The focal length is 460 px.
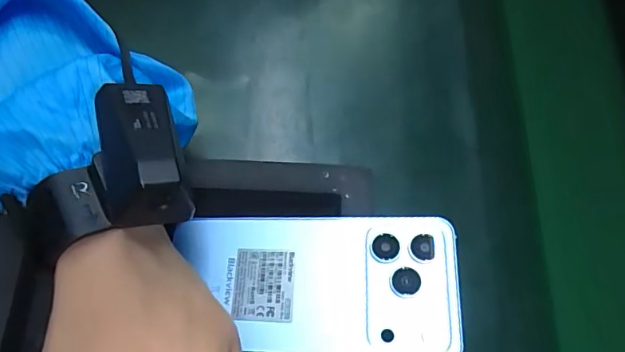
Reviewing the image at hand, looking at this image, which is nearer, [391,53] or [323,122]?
[323,122]

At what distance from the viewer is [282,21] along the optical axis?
41.3 centimetres

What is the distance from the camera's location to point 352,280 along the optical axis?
0.830 ft

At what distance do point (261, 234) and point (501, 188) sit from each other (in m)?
0.210

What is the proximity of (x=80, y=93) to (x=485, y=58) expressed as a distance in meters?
0.330

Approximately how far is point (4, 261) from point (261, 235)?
13.8 cm

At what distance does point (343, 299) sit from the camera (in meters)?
0.251

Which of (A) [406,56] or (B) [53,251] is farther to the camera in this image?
(A) [406,56]

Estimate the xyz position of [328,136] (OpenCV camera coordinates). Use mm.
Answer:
(13, -32, 365)

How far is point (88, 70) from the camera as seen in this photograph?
22.4 cm

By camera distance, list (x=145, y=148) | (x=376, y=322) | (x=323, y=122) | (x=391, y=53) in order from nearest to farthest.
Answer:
1. (x=145, y=148)
2. (x=376, y=322)
3. (x=323, y=122)
4. (x=391, y=53)

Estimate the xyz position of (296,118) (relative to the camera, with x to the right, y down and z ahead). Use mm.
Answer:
(-13, -46, 365)

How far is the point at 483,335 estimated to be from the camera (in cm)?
31.7

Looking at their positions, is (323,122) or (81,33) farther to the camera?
(323,122)

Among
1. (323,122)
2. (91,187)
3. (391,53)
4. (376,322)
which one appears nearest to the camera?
(91,187)

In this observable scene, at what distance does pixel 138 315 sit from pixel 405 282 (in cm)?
13.5

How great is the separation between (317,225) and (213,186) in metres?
0.069

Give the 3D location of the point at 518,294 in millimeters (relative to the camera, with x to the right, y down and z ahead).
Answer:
(152, 88, 346)

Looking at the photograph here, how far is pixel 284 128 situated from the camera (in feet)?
1.176

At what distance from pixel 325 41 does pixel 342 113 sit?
0.254 feet

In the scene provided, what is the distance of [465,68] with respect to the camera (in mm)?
404

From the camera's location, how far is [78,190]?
0.203 meters

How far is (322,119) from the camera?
1.220 ft
